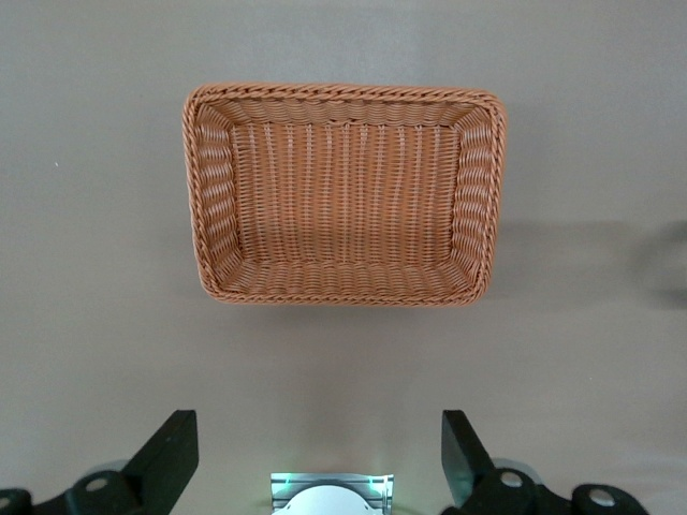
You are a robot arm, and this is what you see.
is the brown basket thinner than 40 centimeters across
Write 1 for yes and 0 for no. 1
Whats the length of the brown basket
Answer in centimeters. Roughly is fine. 34
